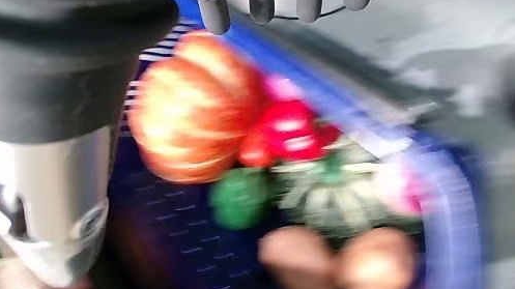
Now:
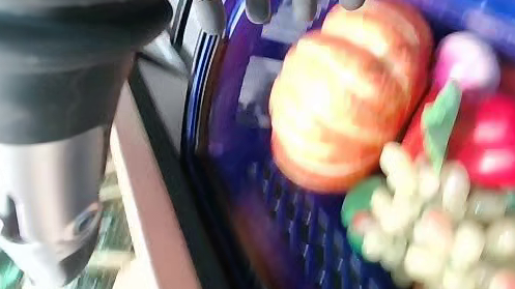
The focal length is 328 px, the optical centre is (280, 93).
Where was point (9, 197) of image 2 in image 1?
on the gripper
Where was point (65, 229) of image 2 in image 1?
on the gripper
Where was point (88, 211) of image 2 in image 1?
on the gripper
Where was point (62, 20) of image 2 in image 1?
on the gripper
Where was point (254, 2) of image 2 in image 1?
on the gripper
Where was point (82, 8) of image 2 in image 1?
on the gripper
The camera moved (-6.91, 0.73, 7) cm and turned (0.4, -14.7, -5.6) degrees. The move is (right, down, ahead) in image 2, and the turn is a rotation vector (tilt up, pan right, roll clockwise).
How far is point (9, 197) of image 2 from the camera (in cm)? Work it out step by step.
In image 1: it moves with the camera, so can't triangulate
Depth by eye ≈ 5.9 cm
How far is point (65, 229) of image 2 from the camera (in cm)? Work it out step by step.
In image 1: it moves with the camera, so can't triangulate
Depth by eye ≈ 6.8 cm
